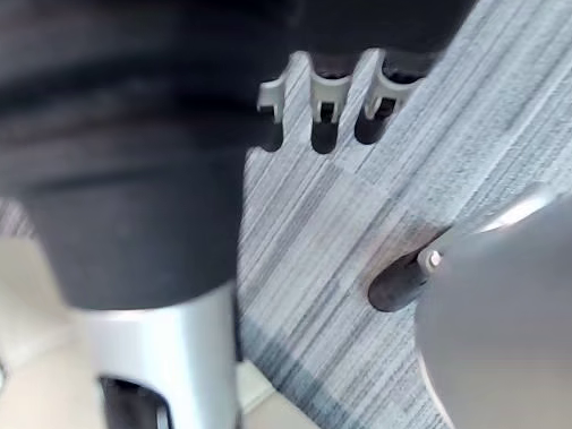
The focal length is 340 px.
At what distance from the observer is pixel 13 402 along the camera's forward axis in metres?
0.29

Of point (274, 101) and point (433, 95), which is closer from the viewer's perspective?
point (274, 101)

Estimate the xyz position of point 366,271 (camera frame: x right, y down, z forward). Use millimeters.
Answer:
(126, 89, 535)

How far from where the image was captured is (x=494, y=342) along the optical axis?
11.8cm

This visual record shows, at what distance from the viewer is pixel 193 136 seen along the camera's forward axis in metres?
0.05

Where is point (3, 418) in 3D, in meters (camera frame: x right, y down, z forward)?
(-0.250, 0.180, 0.280)

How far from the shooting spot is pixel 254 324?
1.918 ft

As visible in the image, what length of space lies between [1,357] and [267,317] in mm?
364

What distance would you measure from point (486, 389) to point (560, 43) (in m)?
0.57

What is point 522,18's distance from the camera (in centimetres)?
50.5

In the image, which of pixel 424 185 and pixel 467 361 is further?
pixel 424 185

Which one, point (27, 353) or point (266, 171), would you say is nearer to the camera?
point (27, 353)

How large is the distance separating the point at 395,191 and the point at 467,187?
9.7cm

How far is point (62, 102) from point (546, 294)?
131 millimetres

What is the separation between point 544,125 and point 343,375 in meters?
0.46

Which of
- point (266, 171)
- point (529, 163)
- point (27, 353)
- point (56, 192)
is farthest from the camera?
point (266, 171)

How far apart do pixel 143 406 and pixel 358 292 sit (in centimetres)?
51.0

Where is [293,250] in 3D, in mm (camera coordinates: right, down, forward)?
(13, 62, 575)

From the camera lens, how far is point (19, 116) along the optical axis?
0.148 feet

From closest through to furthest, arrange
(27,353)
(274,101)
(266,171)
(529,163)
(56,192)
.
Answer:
1. (56,192)
2. (274,101)
3. (27,353)
4. (529,163)
5. (266,171)

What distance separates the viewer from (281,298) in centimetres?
57.4

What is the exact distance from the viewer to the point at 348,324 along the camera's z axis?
0.54 meters

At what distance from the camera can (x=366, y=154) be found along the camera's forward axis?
1.818 feet
